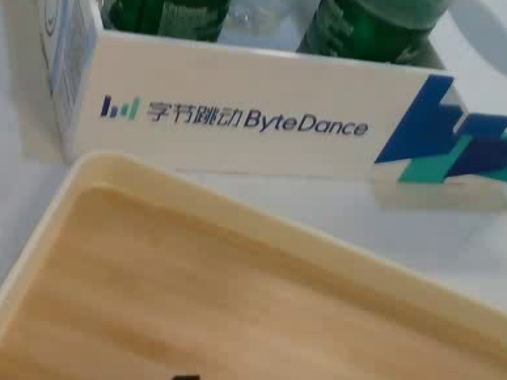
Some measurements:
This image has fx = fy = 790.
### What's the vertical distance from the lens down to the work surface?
29.1 cm

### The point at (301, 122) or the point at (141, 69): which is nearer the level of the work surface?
the point at (301, 122)

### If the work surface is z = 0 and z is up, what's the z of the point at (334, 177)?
0.0 cm

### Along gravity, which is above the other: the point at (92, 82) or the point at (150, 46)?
the point at (150, 46)

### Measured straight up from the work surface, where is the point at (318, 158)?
1.6 cm

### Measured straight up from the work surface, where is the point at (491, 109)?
7.9 cm

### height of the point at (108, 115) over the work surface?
3.5 cm

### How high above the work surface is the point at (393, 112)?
5.4 cm

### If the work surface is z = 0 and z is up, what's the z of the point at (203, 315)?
0.0 cm

